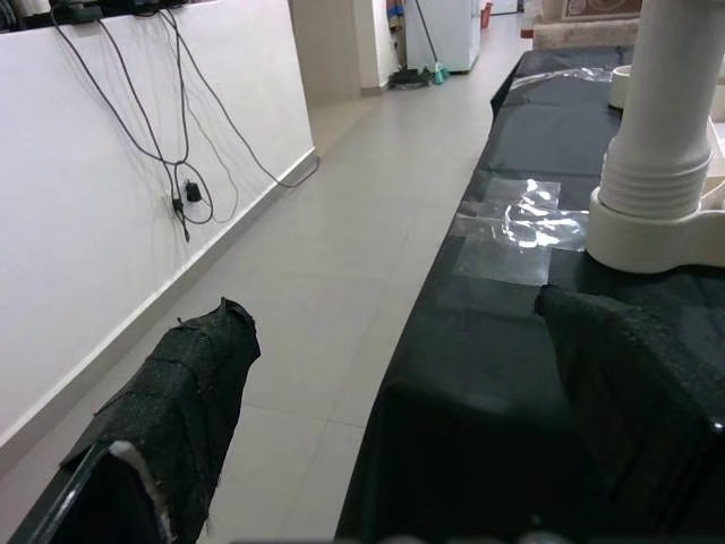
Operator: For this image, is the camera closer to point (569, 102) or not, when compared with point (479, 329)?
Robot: No.
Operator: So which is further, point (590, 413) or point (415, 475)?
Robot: Point (415, 475).
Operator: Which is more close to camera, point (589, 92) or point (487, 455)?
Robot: Point (487, 455).
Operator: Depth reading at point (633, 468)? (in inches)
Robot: About 2.8 in.
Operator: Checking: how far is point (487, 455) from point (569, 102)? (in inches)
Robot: About 18.6 in.
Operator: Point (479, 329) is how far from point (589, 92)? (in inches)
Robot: About 18.1 in.
